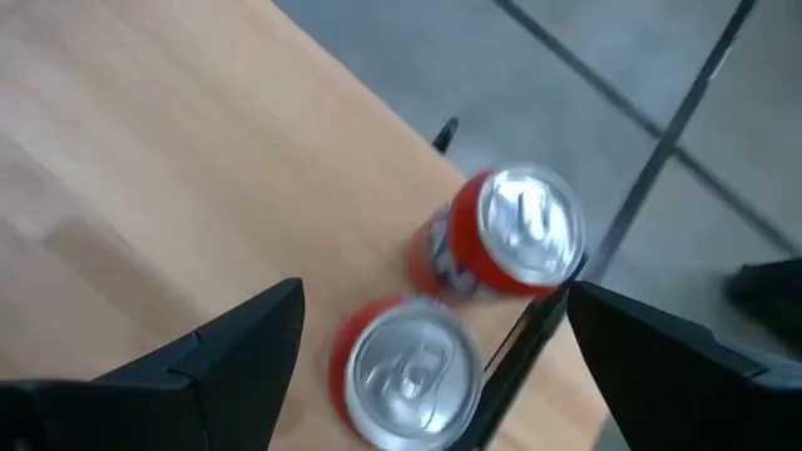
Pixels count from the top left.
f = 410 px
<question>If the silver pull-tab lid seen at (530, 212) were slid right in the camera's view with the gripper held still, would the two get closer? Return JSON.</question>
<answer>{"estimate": "no"}</answer>
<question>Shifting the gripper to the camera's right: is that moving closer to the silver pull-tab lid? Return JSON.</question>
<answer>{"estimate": "yes"}</answer>
